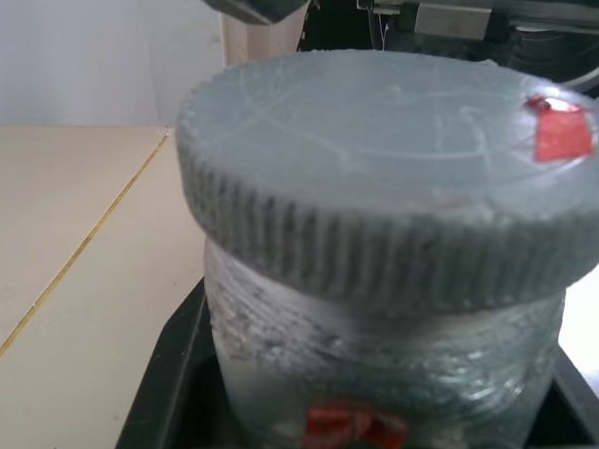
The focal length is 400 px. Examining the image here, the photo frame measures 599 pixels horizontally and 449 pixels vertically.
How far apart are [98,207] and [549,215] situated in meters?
0.44

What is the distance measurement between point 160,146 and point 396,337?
0.55 meters

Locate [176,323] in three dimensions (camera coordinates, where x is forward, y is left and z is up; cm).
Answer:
(6.9, 2.1, -1.7)

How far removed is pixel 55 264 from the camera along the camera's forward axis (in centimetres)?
34.0

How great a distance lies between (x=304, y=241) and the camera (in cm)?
5.0

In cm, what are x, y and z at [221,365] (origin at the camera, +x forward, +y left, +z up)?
(6.3, 1.2, -2.2)

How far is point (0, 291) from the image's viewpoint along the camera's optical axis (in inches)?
12.28

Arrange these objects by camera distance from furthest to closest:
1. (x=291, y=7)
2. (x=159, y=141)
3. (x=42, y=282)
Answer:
1. (x=159, y=141)
2. (x=42, y=282)
3. (x=291, y=7)

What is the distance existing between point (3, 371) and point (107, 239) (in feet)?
0.47

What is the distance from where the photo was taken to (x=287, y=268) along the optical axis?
0.05 m

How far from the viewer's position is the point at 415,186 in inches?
1.95

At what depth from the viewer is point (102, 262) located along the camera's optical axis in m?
0.34

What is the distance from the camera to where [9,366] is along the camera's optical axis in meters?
0.26

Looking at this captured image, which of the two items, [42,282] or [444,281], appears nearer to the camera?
[444,281]

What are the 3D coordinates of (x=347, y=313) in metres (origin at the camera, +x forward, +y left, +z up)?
(0.055, -0.007, -0.012)

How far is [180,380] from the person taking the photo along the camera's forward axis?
6.1cm

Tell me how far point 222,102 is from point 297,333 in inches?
1.54

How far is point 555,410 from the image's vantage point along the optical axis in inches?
2.48

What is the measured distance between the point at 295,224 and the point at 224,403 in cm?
3.5

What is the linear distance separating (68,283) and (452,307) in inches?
13.50

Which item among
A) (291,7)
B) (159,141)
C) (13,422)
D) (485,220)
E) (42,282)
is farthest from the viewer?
(159,141)

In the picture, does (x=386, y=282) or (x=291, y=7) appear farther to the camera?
(x=291, y=7)

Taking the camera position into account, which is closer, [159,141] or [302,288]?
[302,288]
